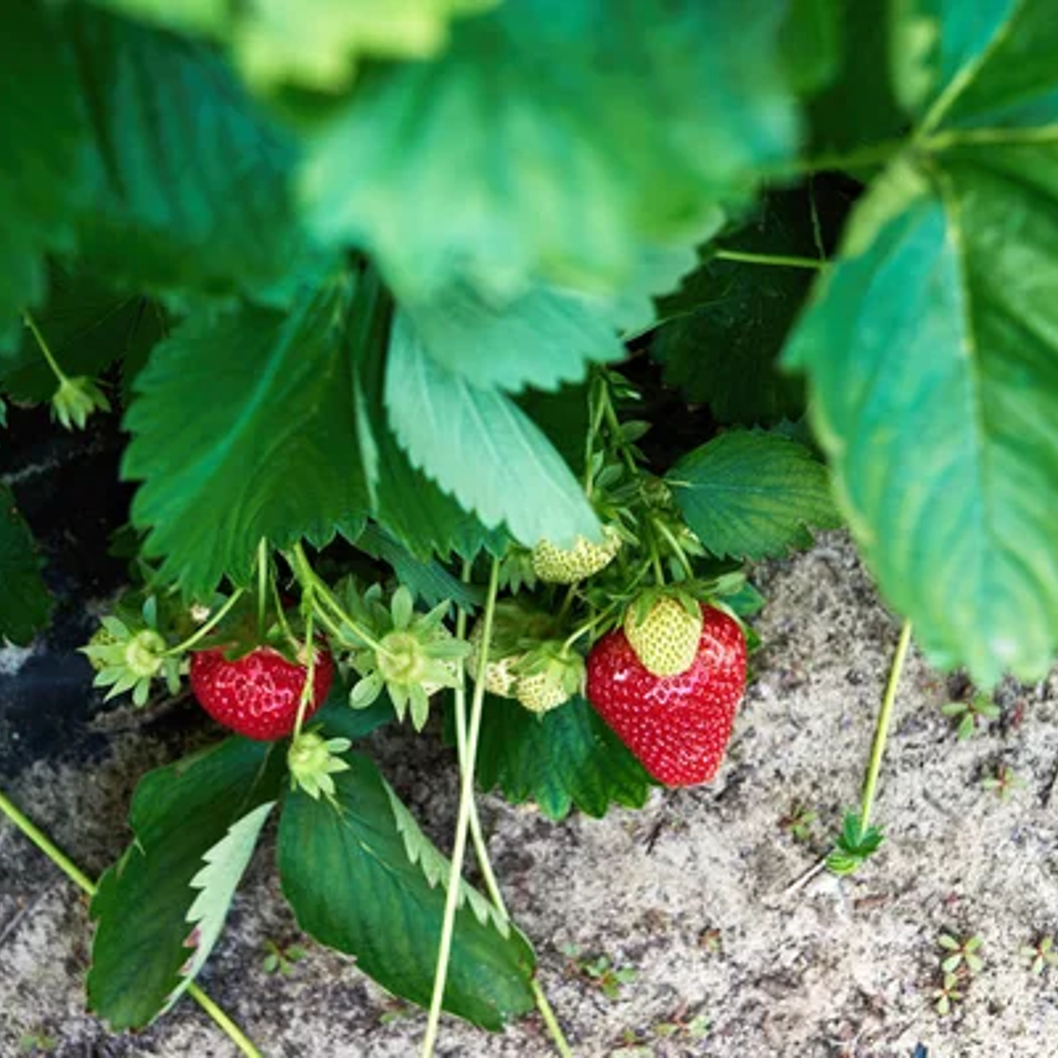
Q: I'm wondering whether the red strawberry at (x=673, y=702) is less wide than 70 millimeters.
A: Yes.
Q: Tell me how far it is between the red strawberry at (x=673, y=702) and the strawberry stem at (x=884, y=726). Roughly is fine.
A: Looks like 81 millimeters.
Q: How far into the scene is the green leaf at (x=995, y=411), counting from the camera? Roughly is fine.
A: Roughly 341 millimeters.
